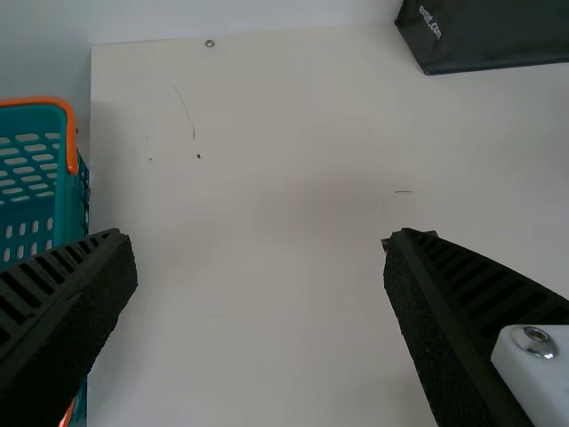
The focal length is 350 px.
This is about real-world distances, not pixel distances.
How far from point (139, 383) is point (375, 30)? Just about 58.9cm.
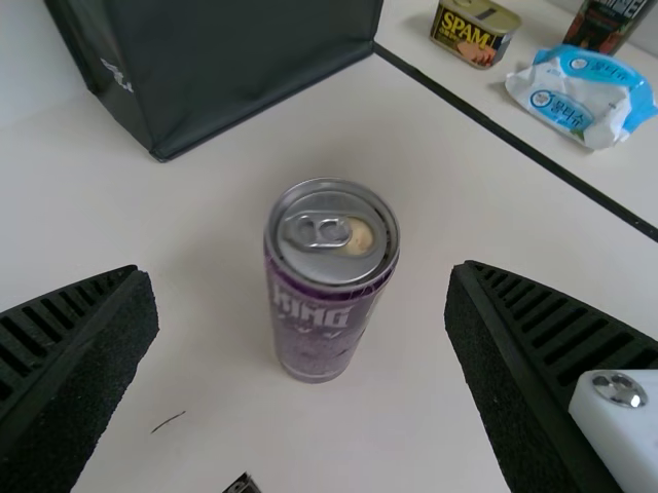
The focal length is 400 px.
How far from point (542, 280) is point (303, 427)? Just about 23.2cm.
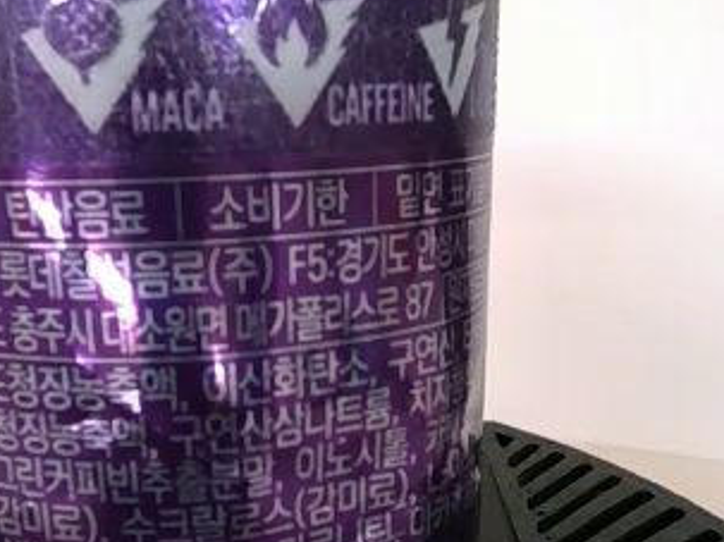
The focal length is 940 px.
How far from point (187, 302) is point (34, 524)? Just about 2.3cm.
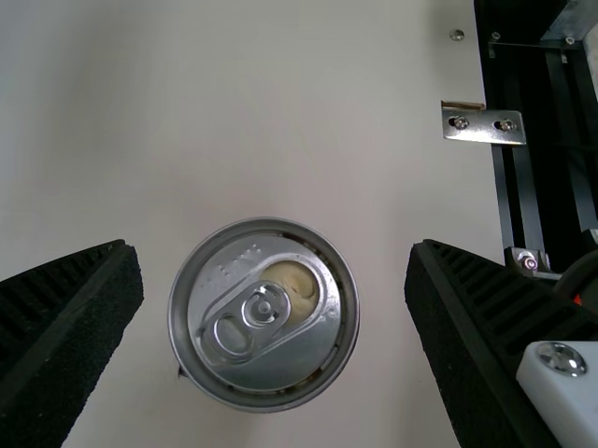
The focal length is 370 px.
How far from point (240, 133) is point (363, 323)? Just about 17.9cm.
